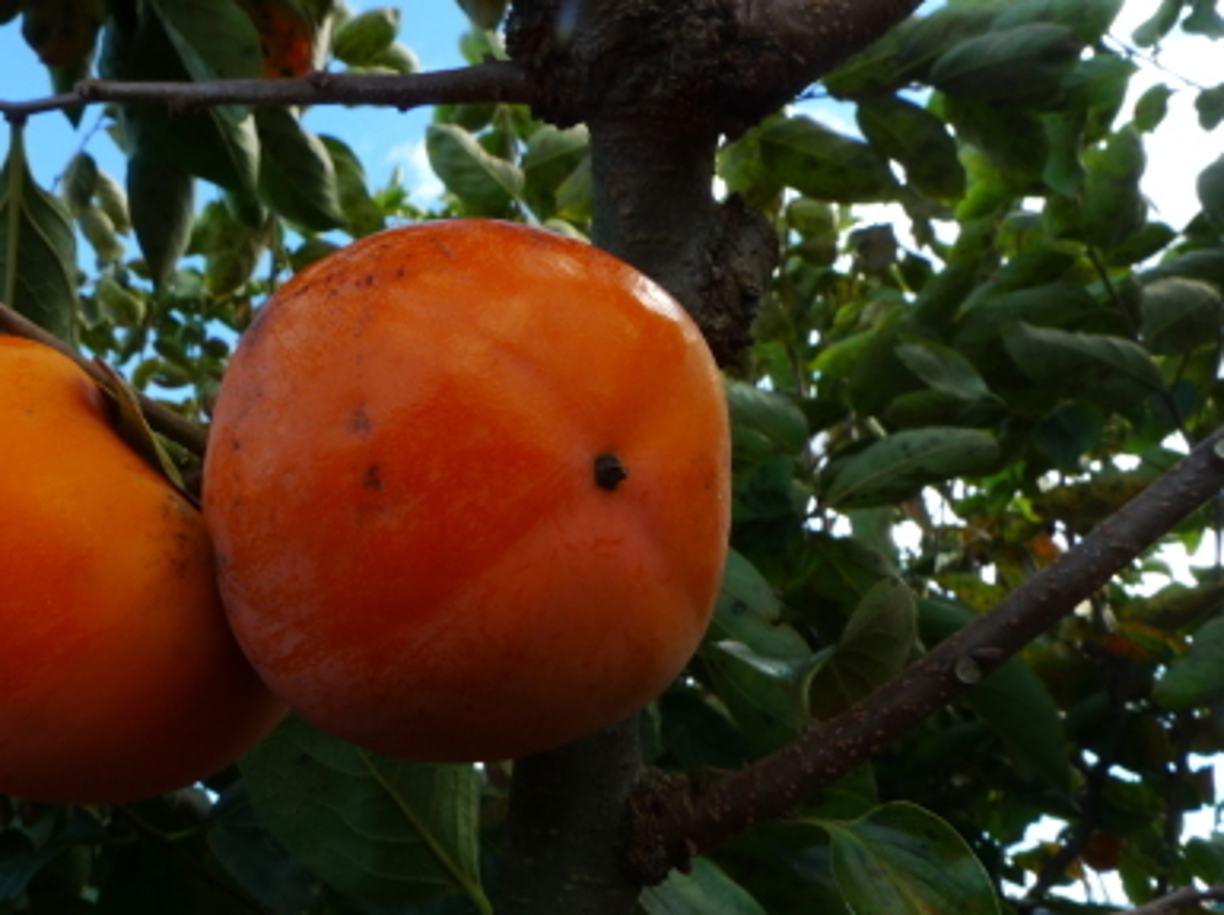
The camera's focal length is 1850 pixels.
how far away is the orange fruit in background located at (x=472, y=494) from the camera in this shot
I need it in mm. Digits only.

272

How wide is the orange fruit in background located at (x=472, y=494), for grasping purposes (mm)? Digits only.

79

Estimate how far from the lens the green leaf located at (x=367, y=814) is. I need it in mm. Digits only.

376

